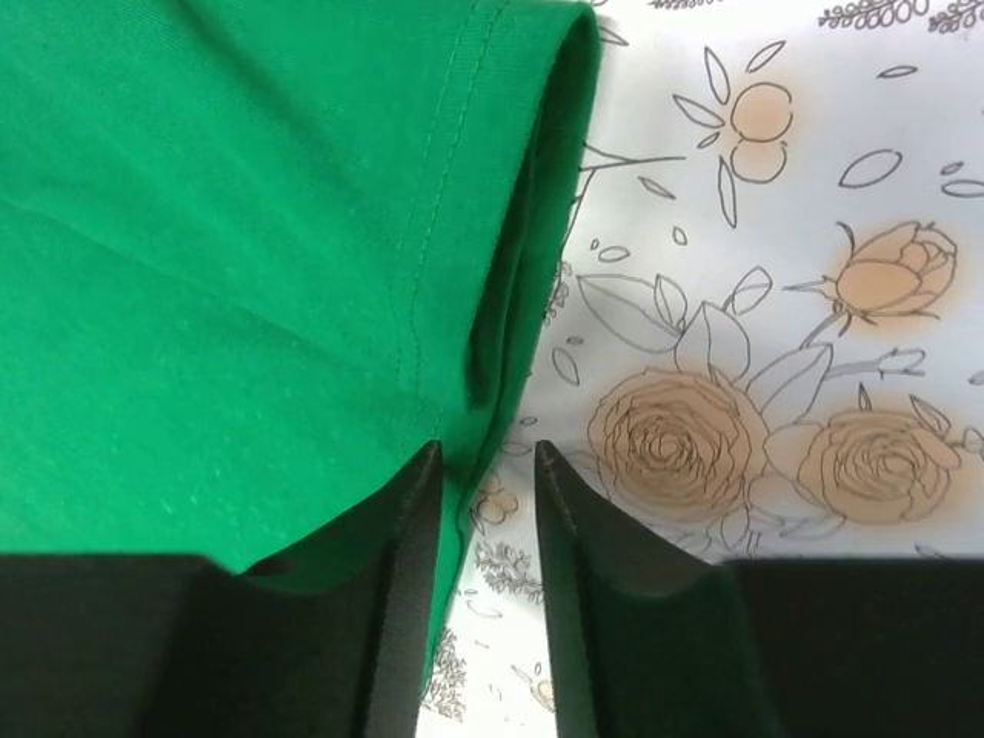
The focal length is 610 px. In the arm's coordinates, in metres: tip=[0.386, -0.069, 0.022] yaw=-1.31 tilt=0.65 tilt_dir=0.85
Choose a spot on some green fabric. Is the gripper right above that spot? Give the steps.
Green fabric: at (285, 214)
Going straight down, the gripper lands at: (497, 442)
Gap right in the picture ~ -0.052 m
Gap up in the picture ~ 0.055 m
Picture right, in the arm's axes = (cos(yaw), sin(yaw)) = (cos(-1.31), sin(-1.31)) = (0.258, -0.966)
Picture up, in the arm's axes = (-sin(yaw), cos(yaw)) = (0.966, 0.258)
Move = gap right * picture right + gap up * picture up = -0.052 * (0.258, -0.966) + 0.055 * (0.966, 0.258) = (0.040, 0.064) m
Target = tip + move = (0.386, -0.069) + (0.040, 0.064) = (0.426, -0.005) m
Length of the move = sqrt(0.040**2 + 0.064**2) = 0.075 m
Lined up (within 0.02 m)? 0.075 >= 0.02, so no
